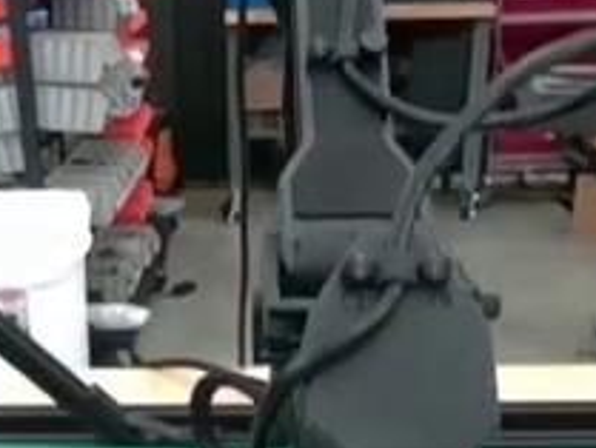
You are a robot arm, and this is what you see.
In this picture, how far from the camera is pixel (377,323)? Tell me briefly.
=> In camera coordinates, pixel (377,323) has a depth of 11.0 inches.
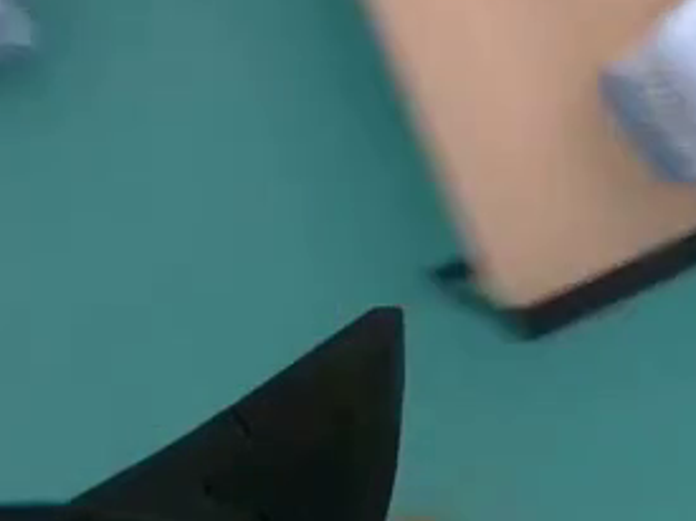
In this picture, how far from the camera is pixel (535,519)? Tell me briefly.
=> In camera coordinates, pixel (535,519) has a depth of 15.9 inches.
